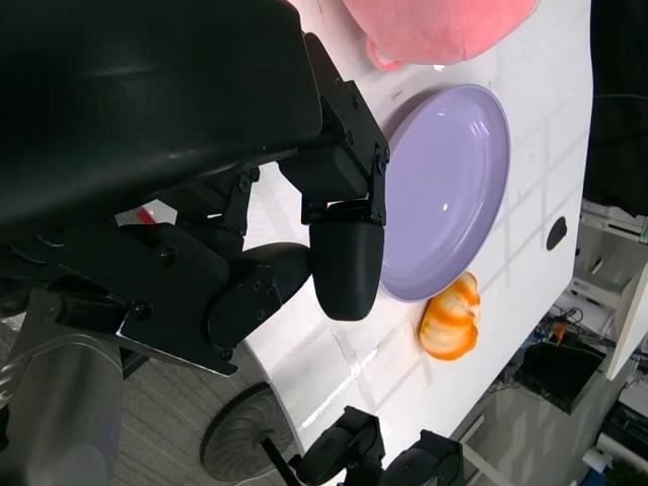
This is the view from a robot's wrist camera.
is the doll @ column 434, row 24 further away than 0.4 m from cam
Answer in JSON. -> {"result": false}
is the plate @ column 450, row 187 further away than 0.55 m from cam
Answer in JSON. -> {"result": false}
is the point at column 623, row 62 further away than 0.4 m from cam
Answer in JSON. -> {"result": true}
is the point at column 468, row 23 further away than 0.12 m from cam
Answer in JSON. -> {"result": true}
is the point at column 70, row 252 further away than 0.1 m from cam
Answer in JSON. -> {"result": false}
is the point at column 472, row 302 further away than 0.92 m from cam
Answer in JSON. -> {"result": false}
